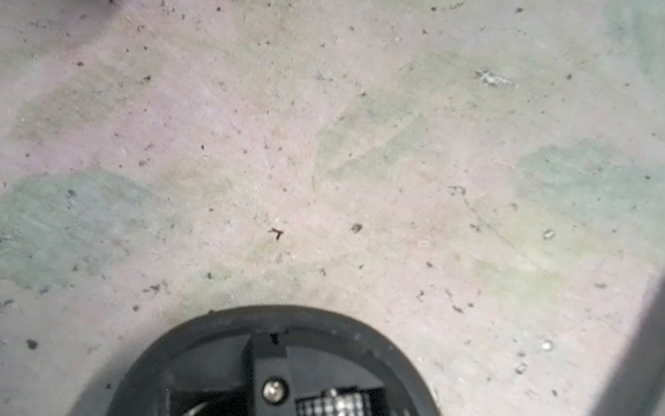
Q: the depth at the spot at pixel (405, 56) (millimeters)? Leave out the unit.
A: 154
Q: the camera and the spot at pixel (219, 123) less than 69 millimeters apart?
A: Nope
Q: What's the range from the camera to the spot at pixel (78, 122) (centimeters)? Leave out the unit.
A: 13.0
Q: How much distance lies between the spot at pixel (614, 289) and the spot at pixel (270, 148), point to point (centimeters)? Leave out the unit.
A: 8.9
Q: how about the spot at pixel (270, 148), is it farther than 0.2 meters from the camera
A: Nope
